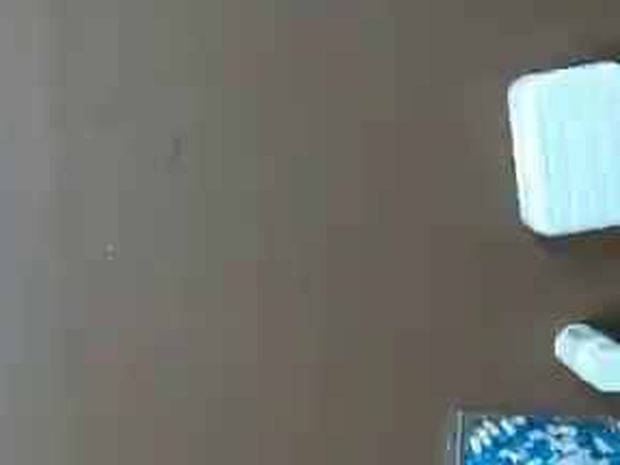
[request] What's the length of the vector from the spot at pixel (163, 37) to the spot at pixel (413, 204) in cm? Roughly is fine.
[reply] Around 21cm.
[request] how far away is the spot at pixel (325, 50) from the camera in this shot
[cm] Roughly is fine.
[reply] Depth: 57cm.
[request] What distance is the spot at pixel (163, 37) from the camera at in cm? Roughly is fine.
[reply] 56cm or so.
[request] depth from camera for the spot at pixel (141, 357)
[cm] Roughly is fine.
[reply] Roughly 59cm from the viewpoint.
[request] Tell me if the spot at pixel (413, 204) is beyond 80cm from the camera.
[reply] No.
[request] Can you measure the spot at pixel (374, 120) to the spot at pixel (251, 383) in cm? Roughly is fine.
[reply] Looks like 21cm.
